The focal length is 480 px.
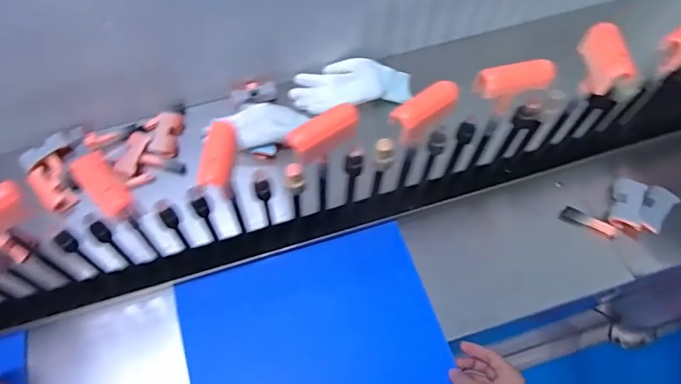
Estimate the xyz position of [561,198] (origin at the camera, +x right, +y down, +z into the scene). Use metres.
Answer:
(0.407, 0.011, 0.909)

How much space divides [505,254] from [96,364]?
3.563ft

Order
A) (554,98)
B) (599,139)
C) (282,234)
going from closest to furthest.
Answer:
(554,98) < (282,234) < (599,139)

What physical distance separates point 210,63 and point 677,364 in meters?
1.675

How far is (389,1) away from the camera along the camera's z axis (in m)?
0.815

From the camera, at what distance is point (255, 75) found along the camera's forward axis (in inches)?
34.70

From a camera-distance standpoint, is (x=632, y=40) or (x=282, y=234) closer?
(x=282, y=234)

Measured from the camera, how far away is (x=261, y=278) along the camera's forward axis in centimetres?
66.9

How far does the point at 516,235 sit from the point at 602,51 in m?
0.467

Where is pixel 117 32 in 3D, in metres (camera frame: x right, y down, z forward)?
(-0.335, -0.239, 0.700)

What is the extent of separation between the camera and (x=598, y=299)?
1.432 meters

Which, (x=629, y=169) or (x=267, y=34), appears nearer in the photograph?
(x=267, y=34)

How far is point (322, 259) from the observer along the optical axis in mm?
694

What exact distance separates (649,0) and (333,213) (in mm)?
836

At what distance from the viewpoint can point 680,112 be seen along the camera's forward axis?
0.779 meters

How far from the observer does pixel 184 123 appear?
2.599ft

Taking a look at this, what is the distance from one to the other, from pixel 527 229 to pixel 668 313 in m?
0.817

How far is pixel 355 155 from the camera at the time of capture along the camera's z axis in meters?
0.569

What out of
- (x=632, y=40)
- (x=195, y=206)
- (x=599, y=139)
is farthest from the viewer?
(x=632, y=40)

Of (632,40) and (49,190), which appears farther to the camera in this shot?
(632,40)

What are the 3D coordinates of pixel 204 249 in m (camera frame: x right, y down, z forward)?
(-0.192, 0.081, 0.663)

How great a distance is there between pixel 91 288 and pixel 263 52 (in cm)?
48.9

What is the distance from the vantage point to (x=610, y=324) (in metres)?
1.488
